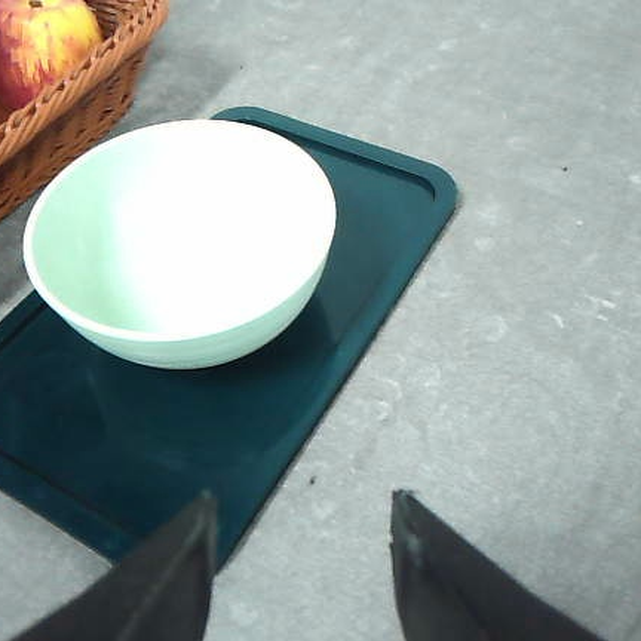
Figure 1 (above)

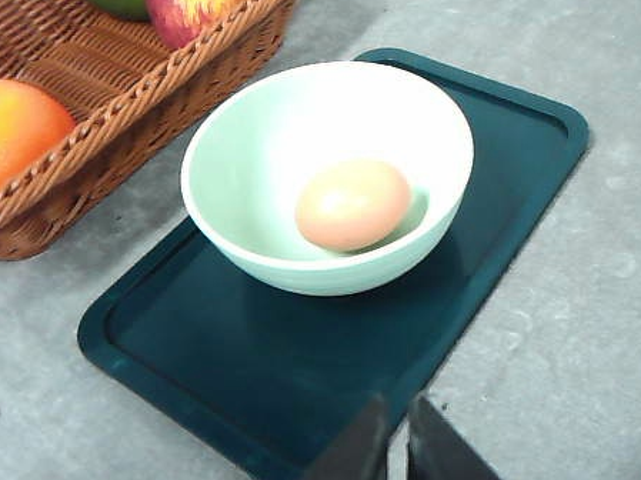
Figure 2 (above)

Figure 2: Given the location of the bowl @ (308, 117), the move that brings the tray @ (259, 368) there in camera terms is 18mm right, 125mm up and 38mm forward.
